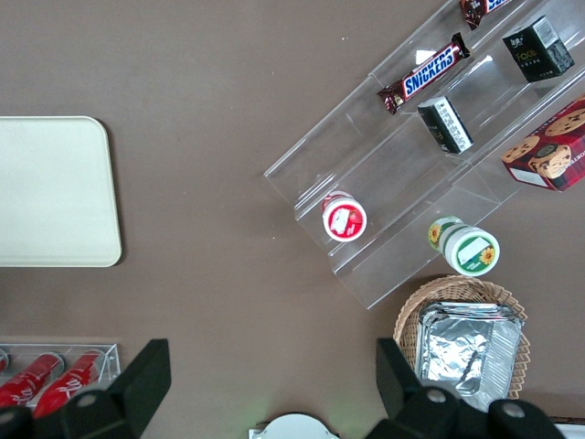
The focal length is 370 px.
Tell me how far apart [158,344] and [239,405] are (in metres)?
0.677

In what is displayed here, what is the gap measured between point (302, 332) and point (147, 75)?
0.511 meters

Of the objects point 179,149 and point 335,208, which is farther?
point 179,149

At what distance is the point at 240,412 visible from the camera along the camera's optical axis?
28.51 inches

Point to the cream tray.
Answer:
[50, 187]

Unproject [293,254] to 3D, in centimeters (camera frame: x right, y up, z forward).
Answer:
(-0.7, -6.7, 63.9)

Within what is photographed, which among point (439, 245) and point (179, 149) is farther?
point (179, 149)

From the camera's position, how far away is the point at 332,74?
563 millimetres

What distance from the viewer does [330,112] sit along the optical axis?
1.881ft

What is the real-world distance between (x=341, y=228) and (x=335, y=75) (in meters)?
0.273

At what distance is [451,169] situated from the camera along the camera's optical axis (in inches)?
23.22

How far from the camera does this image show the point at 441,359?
600 mm

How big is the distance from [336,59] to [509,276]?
1.561 ft

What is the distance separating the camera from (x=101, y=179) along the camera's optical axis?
611mm

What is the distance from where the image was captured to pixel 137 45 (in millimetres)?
559

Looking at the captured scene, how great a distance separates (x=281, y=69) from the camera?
56.2cm

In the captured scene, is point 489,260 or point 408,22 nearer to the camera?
point 489,260

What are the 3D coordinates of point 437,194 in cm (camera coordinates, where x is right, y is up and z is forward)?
(22.9, 3.7, 59.7)
